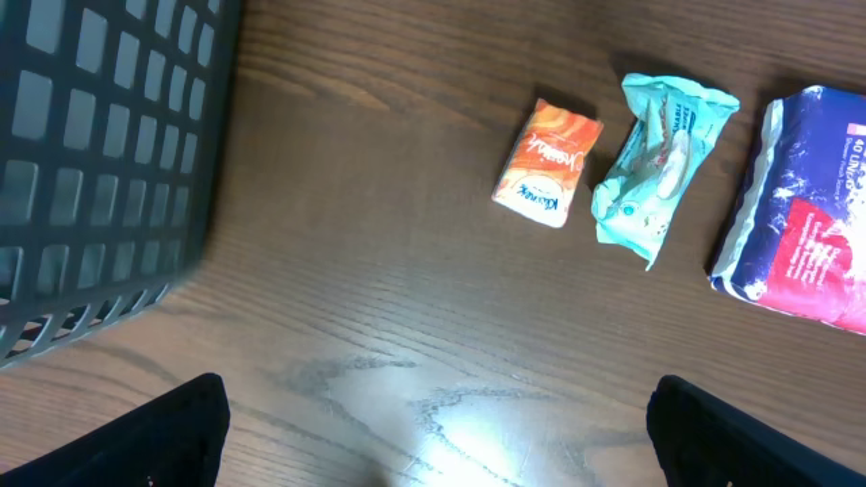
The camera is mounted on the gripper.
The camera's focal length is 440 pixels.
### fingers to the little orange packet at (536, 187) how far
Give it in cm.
21.4

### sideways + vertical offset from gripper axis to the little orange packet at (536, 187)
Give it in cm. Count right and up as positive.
[6.5, -2.0]

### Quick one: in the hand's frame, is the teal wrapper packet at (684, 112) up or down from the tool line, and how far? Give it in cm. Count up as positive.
2.6

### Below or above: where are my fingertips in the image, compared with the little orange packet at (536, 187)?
below

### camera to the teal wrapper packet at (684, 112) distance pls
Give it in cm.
27.0

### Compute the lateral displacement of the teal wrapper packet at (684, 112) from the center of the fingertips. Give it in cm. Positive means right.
15.4

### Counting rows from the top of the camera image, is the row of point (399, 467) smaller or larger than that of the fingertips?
larger

